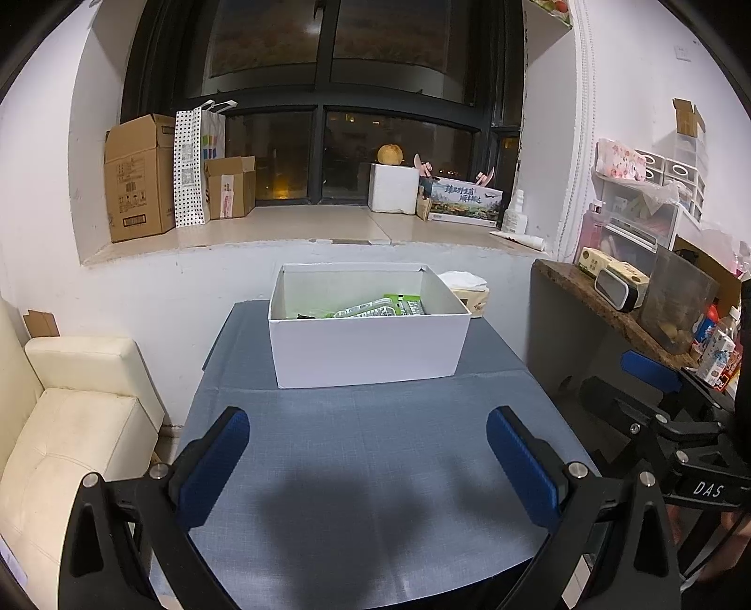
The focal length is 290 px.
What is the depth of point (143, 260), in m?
0.557
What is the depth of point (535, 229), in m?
0.842
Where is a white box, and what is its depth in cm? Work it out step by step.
Pixel: (322, 352)
Opposite edges: (269, 326), (469, 321)
Apparent size = √((469 − 269)² + (326 − 321)²) = 200 px
True size ≈ 27.8 cm
Distance from the camera = focal length × true size ÷ apparent size = 290 × 27.8 ÷ 200 = 40.3 cm
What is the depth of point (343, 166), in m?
1.054
